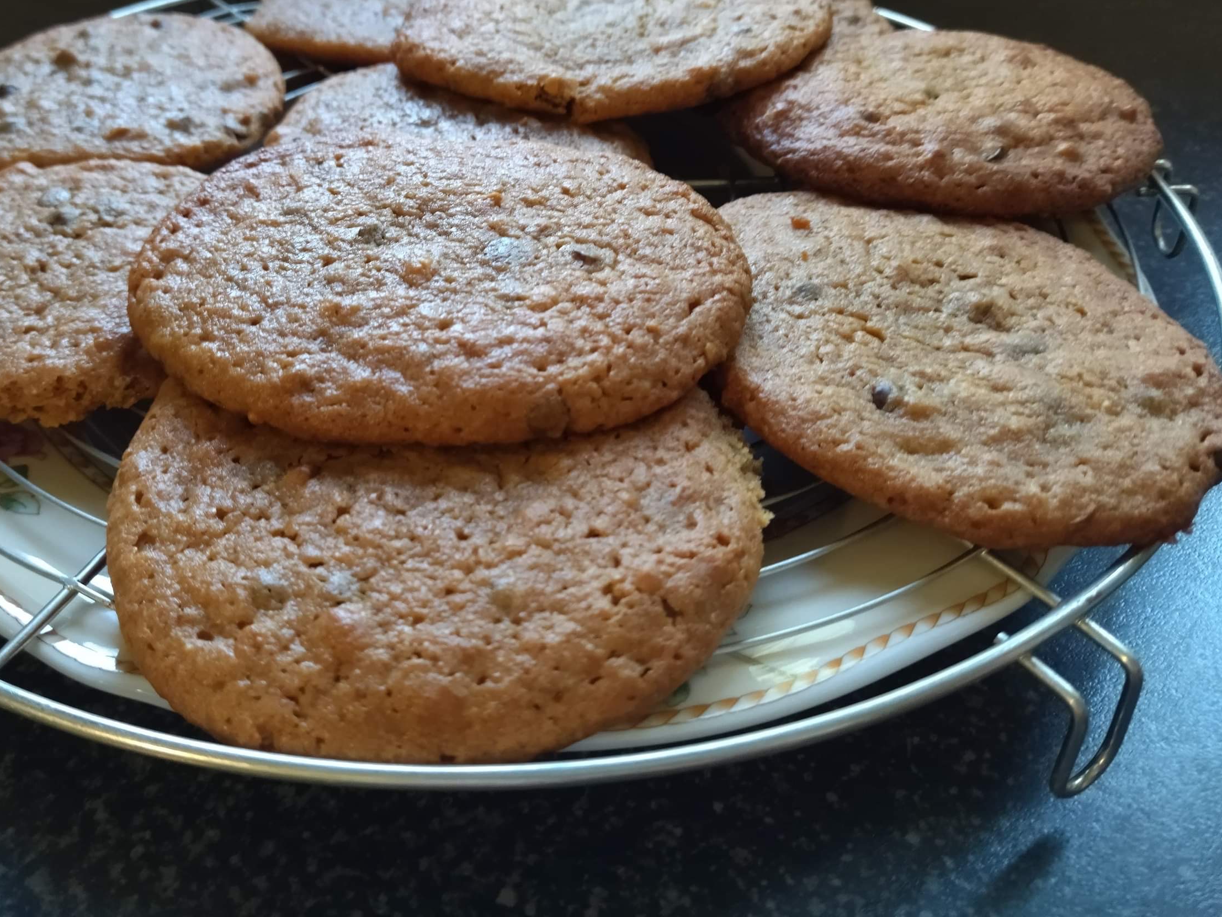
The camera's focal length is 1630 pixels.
object length the cookie at (428, 579) (centimetres)	10.6
